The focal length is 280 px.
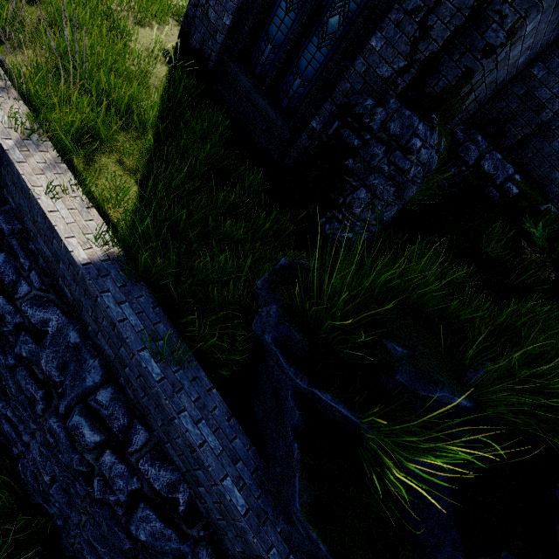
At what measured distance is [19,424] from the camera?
421 centimetres

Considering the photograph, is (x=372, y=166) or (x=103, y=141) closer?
(x=103, y=141)

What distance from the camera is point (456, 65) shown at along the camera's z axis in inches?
163

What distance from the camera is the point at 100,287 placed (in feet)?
9.82

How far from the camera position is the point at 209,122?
18.2 feet

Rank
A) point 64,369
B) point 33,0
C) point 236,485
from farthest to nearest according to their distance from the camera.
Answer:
point 33,0
point 64,369
point 236,485

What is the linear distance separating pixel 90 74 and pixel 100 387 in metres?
4.66

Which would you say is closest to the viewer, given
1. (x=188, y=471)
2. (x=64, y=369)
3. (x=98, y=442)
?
(x=188, y=471)

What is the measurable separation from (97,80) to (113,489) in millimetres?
5754

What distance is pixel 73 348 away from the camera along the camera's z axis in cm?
347

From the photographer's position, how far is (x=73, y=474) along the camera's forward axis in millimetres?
3447

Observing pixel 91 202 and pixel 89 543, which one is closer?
pixel 91 202

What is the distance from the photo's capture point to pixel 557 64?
5.37 m

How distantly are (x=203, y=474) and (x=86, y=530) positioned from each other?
8.41ft

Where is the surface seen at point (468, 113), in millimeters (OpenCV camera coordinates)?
(4091, -3600, 6047)

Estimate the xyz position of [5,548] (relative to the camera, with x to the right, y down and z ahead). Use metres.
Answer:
(-4.03, 3.96, 4.11)

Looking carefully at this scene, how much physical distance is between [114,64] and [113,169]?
2.49 metres

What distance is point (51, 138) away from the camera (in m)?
3.64

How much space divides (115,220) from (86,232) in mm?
476

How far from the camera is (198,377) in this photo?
3.08m

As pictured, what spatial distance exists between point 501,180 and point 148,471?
823 centimetres

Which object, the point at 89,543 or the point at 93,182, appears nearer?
the point at 93,182

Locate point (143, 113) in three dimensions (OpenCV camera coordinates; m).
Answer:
(-2.26, -2.75, 4.65)
